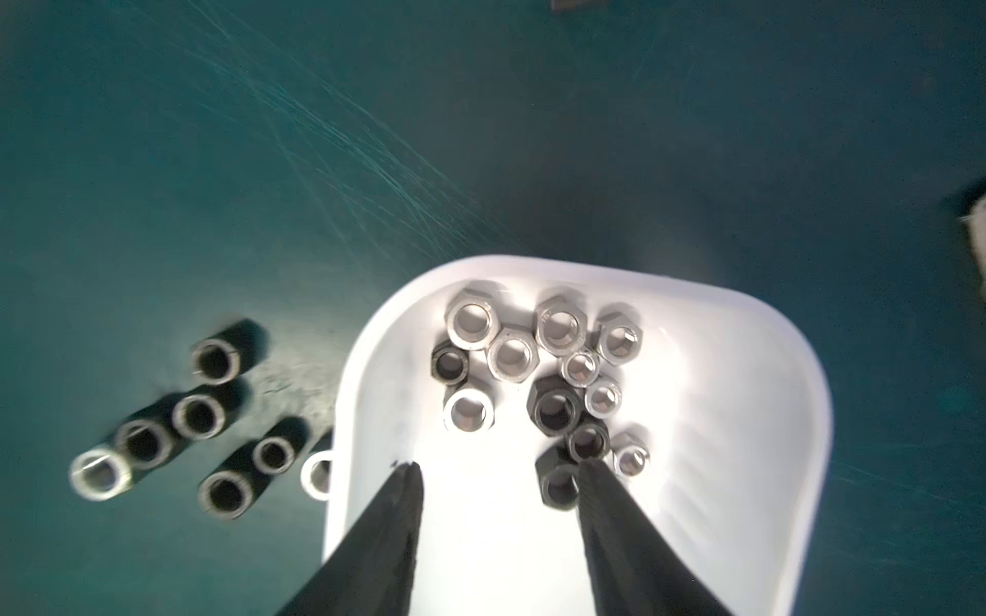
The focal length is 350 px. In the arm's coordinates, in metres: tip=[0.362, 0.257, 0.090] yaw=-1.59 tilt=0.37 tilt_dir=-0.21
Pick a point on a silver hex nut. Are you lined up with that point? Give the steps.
Silver hex nut: pixel (511, 358)
Spot straight below the gripper: (482, 402)
Error right in the picture: about 0.014 m
Error up in the picture: about 0.018 m
Picture right, in the arm's axes = (cos(yaw), sin(yaw)) = (cos(-1.59), sin(-1.59)) = (-0.019, -1.000)
Picture up, in the arm's axes = (-sin(yaw), cos(yaw)) = (1.000, -0.019)
Move = error right * picture right + error up * picture up = 0.014 * (-0.019, -1.000) + 0.018 * (1.000, -0.019) = (0.018, -0.014) m
New position = tip + move = (0.362, 0.257) + (0.018, -0.014) = (0.380, 0.243) m
Distance to move = sqrt(0.018^2 + (-0.014)^2) = 0.023 m
Lined up (within 0.02 m)? 0.023 >= 0.02, so no
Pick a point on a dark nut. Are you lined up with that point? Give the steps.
Dark nut: pixel (450, 360)
Spot straight below the gripper: (482, 402)
Error right in the picture: about -0.015 m
Error up in the picture: about 0.018 m
Picture right, in the arm's axes = (cos(yaw), sin(yaw)) = (cos(-1.59), sin(-1.59)) = (-0.019, -1.000)
Picture up, in the arm's axes = (-sin(yaw), cos(yaw)) = (1.000, -0.019)
Move = error right * picture right + error up * picture up = -0.015 * (-0.019, -1.000) + 0.018 * (1.000, -0.019) = (0.018, 0.015) m
New position = tip + move = (0.362, 0.257) + (0.018, 0.015) = (0.380, 0.272) m
Distance to move = sqrt(0.018^2 + 0.015^2) = 0.023 m
Lined up (within 0.02 m)? 0.023 >= 0.02, so no
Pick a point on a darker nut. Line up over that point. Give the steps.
Darker nut: pixel (556, 409)
Spot straight below the gripper: (482, 402)
Error right in the picture: about 0.037 m
Error up in the picture: about -0.007 m
Picture right, in the arm's axes = (cos(yaw), sin(yaw)) = (cos(-1.59), sin(-1.59)) = (-0.019, -1.000)
Picture up, in the arm's axes = (-sin(yaw), cos(yaw)) = (1.000, -0.019)
Move = error right * picture right + error up * picture up = 0.037 * (-0.019, -1.000) + (-0.007) * (1.000, -0.019) = (-0.008, -0.037) m
New position = tip + move = (0.362, 0.257) + (-0.008, -0.037) = (0.354, 0.220) m
Distance to move = sqrt((-0.008)^2 + (-0.037)^2) = 0.038 m
Lined up before moving (within 0.02 m)? 0.038 >= 0.02, so no
